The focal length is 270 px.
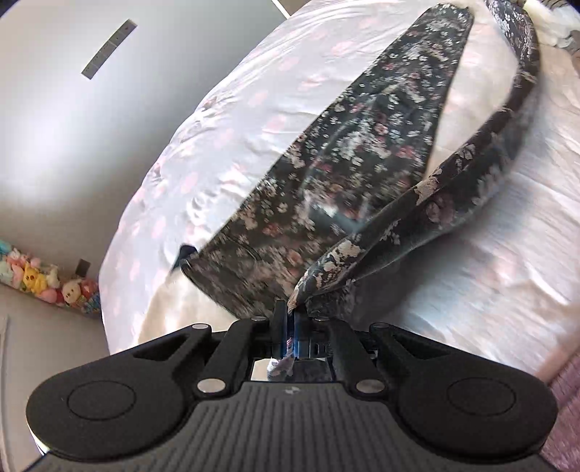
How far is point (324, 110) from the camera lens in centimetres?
51.9

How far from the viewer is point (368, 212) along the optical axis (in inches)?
14.75

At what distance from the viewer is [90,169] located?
1282 millimetres

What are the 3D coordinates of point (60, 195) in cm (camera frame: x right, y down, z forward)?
(-141.1, -28.2, 120.3)

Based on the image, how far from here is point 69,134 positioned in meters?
1.095

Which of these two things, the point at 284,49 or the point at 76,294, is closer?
the point at 284,49

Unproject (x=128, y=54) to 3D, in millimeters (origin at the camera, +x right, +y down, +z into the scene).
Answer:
(-945, -1089, 1088)

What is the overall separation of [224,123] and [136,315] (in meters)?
0.604

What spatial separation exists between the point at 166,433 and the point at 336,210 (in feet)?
1.246

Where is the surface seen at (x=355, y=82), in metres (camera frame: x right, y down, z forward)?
(0.141, -0.347, 0.511)

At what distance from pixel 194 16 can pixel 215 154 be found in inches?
51.24

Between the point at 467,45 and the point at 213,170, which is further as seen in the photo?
the point at 213,170

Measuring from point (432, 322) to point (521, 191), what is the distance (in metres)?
0.217

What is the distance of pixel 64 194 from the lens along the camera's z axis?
1220 mm

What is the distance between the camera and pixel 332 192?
1.371 ft

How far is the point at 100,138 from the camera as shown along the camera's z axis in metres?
1.238

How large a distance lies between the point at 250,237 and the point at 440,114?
0.387 metres

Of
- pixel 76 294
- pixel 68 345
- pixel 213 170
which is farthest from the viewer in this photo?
pixel 76 294

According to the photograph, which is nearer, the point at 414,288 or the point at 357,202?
the point at 414,288

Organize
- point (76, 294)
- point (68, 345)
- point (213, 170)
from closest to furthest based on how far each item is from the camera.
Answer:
point (213, 170)
point (68, 345)
point (76, 294)

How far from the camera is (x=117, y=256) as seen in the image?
0.847 m

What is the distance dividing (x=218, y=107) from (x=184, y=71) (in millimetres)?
893

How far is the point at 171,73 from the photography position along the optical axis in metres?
1.308
